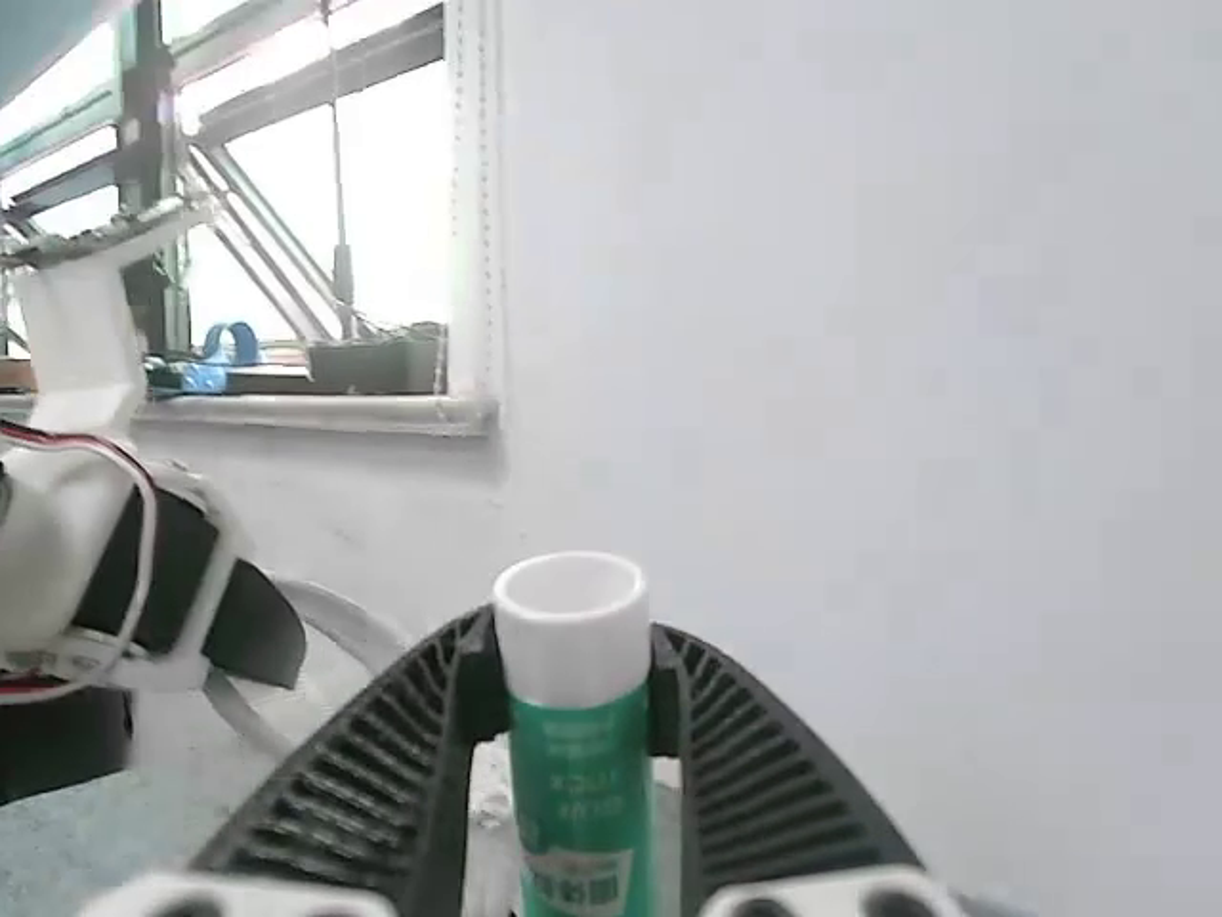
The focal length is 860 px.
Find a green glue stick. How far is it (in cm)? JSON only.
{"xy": [568, 726], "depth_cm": 11.7}
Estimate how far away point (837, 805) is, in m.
0.09
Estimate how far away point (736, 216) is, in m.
0.61
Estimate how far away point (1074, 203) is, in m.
0.49
